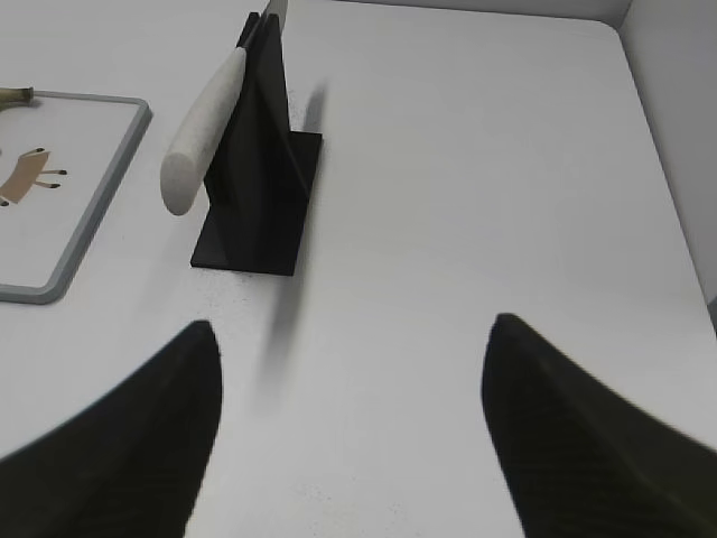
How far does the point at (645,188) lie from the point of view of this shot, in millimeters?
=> 470 millimeters
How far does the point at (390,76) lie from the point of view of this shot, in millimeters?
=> 553 millimeters
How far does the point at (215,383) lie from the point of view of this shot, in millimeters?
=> 111 millimeters
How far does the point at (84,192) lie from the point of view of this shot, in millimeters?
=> 443 millimeters
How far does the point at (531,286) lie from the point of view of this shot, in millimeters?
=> 407 millimeters
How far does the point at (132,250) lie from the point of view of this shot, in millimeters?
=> 418 millimeters
